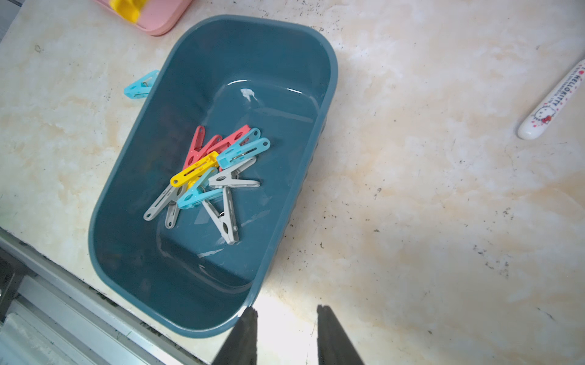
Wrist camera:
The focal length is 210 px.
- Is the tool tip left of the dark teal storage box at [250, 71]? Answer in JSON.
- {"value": false}
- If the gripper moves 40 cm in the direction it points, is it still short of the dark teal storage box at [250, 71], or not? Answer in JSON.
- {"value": false}
